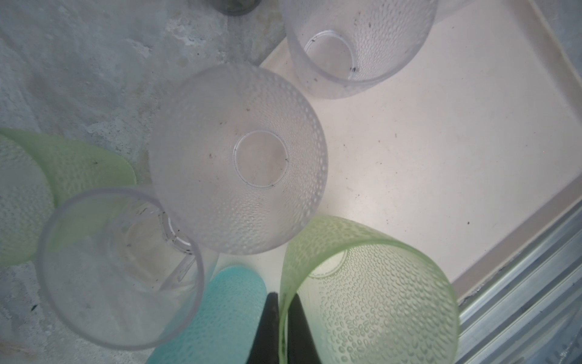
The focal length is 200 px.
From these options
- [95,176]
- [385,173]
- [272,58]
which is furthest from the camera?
[385,173]

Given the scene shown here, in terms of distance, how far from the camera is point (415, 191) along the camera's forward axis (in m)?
0.191

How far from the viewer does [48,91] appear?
0.584 ft

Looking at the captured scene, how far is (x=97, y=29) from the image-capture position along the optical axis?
6.76 inches

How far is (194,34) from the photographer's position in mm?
173

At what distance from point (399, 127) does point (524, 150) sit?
0.381ft

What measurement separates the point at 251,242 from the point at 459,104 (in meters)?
0.210

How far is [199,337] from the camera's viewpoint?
0.353ft

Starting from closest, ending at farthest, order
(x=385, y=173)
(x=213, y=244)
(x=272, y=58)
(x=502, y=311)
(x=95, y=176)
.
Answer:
1. (x=213, y=244)
2. (x=95, y=176)
3. (x=272, y=58)
4. (x=385, y=173)
5. (x=502, y=311)

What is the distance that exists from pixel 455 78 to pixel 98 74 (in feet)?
1.012

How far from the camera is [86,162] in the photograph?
5.37 inches

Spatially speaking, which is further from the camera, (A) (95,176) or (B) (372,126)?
(B) (372,126)

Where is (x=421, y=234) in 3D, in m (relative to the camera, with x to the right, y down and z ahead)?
(0.130, 0.043, 0.196)

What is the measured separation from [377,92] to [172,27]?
0.599 feet

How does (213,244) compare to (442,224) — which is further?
(442,224)

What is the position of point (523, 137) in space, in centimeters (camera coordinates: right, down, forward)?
(21.3, -4.1, 18.4)

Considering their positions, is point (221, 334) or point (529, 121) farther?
point (529, 121)

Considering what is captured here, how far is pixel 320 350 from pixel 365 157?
0.141 meters

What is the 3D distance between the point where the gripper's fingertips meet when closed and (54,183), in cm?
13.8

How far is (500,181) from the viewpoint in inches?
7.46

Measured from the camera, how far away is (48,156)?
114mm

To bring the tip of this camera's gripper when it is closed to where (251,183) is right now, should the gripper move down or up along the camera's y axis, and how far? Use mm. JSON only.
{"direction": "up", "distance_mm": 53}

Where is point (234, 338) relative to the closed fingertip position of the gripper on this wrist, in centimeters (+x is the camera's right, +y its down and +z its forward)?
(-2.8, 2.7, 1.8)

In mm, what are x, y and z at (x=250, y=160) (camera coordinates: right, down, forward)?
(-33, -22, 184)

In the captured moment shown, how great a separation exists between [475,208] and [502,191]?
0.090 feet

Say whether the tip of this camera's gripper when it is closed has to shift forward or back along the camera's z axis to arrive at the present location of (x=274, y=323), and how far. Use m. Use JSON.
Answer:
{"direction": "back", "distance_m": 0.021}

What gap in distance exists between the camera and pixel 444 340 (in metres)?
0.090
